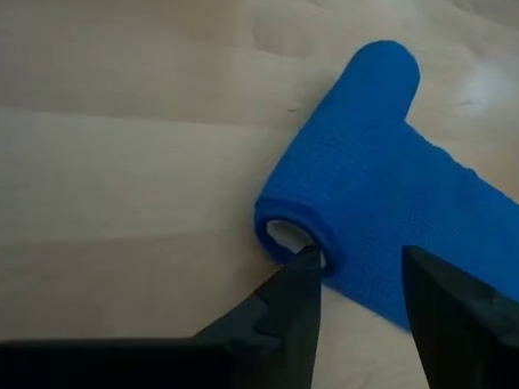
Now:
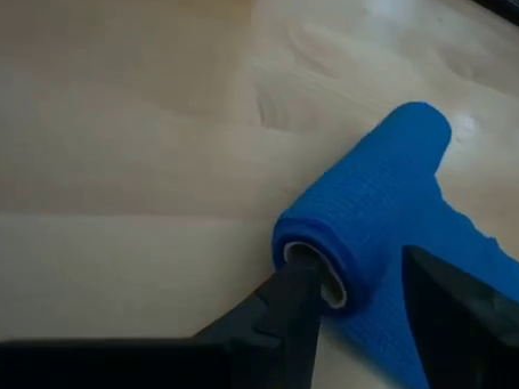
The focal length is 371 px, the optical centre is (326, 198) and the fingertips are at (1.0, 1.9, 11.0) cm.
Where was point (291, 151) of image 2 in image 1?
[285, 76]
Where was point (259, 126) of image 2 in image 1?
[254, 47]
